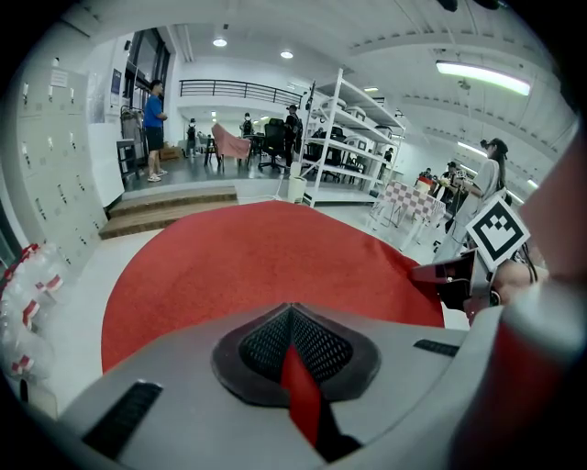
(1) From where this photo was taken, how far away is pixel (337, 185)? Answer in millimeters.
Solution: 2661 millimeters.
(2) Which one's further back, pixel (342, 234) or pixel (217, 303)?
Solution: Pixel (342, 234).
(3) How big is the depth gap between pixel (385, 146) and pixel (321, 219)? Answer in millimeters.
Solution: 1973 millimeters.
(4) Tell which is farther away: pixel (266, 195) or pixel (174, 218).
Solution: Pixel (266, 195).
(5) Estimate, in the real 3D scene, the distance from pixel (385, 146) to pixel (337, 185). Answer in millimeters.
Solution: 1476 millimeters.
